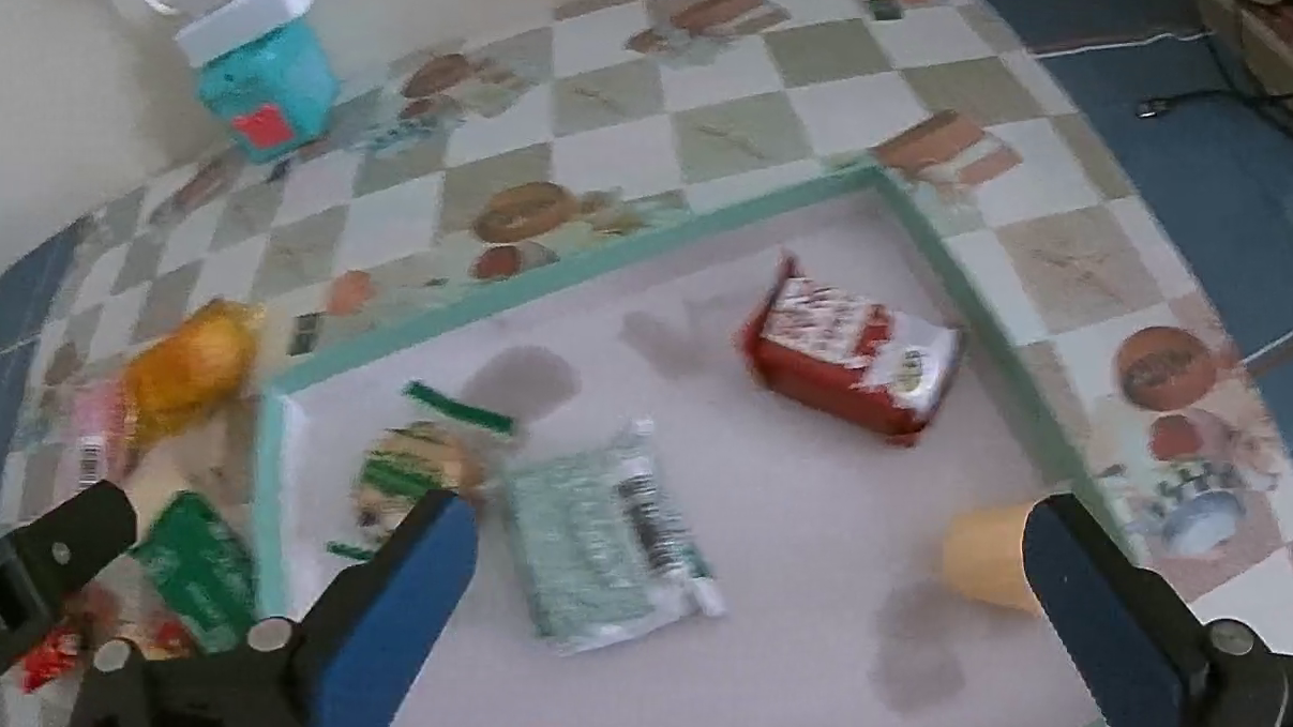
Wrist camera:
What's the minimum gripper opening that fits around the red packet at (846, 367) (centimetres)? 4.3 centimetres
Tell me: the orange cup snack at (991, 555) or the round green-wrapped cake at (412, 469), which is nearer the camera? The orange cup snack
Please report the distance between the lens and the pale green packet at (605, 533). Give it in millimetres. 192 millimetres
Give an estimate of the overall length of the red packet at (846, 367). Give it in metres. 0.071 metres
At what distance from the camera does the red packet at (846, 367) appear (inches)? 8.7 inches
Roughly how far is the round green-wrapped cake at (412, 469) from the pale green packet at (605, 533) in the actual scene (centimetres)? 8.3 centimetres
